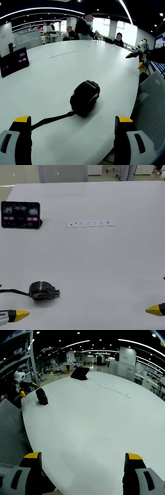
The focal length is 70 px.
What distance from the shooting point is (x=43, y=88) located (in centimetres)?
25.8

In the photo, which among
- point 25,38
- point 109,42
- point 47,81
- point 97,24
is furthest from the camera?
point 97,24

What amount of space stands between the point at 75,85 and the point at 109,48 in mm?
1075

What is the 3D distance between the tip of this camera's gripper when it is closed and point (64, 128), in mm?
88

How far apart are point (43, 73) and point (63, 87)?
0.518 feet

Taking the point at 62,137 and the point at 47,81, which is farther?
the point at 47,81

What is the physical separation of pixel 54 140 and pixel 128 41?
18.371 ft

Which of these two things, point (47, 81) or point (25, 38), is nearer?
point (47, 81)

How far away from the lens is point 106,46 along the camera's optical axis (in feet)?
3.823

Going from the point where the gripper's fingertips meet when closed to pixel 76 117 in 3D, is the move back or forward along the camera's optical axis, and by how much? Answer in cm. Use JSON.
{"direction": "forward", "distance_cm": 7.9}

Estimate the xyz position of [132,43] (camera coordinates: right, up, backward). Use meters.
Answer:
(3.396, 2.563, -3.508)

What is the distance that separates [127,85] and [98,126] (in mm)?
275

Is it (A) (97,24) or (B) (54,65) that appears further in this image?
(A) (97,24)

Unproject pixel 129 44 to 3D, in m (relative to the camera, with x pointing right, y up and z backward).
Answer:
(3.268, 2.548, -3.660)

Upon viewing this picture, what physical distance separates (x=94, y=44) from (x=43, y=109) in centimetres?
122.9

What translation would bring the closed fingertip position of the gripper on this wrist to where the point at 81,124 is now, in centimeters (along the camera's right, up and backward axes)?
(0.7, -5.7, -6.3)

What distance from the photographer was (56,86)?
0.280 metres

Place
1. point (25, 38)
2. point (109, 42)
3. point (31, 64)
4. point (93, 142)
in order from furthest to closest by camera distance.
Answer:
point (109, 42) → point (25, 38) → point (31, 64) → point (93, 142)

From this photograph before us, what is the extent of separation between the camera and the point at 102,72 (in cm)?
40.0

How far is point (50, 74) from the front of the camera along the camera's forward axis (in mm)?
335

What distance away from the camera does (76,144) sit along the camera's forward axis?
13.3cm

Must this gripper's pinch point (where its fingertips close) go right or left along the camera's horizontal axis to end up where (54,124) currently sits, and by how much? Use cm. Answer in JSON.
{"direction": "left", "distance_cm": 6.8}

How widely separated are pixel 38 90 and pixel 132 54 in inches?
23.90

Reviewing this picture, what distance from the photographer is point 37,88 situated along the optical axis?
253 millimetres

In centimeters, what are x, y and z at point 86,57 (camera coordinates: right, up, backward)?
(3.6, 19.6, -55.0)

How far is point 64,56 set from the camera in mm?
528

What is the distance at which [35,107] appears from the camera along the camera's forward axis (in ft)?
0.629
